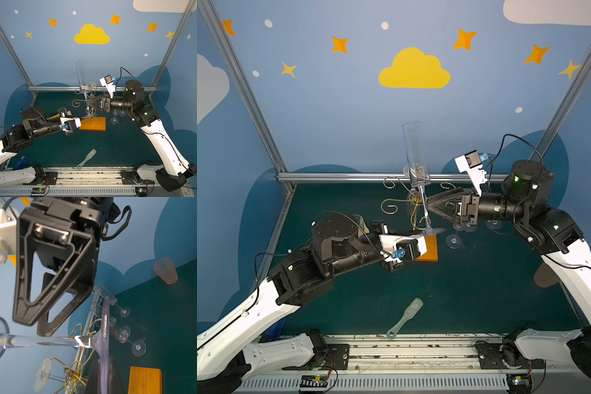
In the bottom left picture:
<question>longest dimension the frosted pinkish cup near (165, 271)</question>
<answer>~5.2 inches</answer>
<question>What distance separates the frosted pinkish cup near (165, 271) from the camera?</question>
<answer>~23.5 inches</answer>
